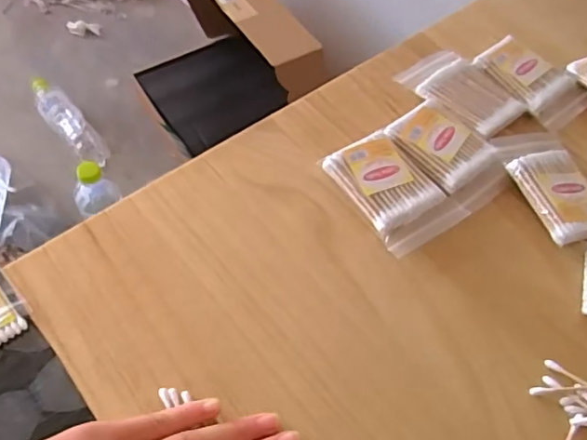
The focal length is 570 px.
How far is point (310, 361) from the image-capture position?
350 millimetres

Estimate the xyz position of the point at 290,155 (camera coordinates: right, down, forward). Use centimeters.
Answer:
(-0.2, -4.8, 44.1)

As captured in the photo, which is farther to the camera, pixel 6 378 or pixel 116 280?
pixel 116 280

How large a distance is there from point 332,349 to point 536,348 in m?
0.13

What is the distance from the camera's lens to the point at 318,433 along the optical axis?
325 mm

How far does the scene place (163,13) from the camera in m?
1.33

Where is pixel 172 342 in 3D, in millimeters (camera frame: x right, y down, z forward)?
(-75, 77, 354)

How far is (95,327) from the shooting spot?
1.171 feet

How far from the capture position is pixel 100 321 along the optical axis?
359 millimetres

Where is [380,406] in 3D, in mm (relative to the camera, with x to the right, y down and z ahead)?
(52, 111, 336)

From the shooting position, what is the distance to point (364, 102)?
478mm

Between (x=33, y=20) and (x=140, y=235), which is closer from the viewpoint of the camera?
(x=140, y=235)

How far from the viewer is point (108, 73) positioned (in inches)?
48.72

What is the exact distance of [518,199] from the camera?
0.43 m

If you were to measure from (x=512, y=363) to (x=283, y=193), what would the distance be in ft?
0.64

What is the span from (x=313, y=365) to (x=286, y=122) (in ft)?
0.66

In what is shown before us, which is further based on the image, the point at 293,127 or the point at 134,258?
the point at 293,127

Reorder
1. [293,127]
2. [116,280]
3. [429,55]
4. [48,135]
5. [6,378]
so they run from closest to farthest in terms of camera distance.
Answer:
[6,378]
[116,280]
[293,127]
[429,55]
[48,135]

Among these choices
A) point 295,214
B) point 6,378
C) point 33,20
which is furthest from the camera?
point 33,20

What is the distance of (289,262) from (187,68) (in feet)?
2.76

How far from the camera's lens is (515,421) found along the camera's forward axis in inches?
13.08

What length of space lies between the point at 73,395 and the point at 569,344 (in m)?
0.31

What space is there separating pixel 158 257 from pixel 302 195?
0.11 m
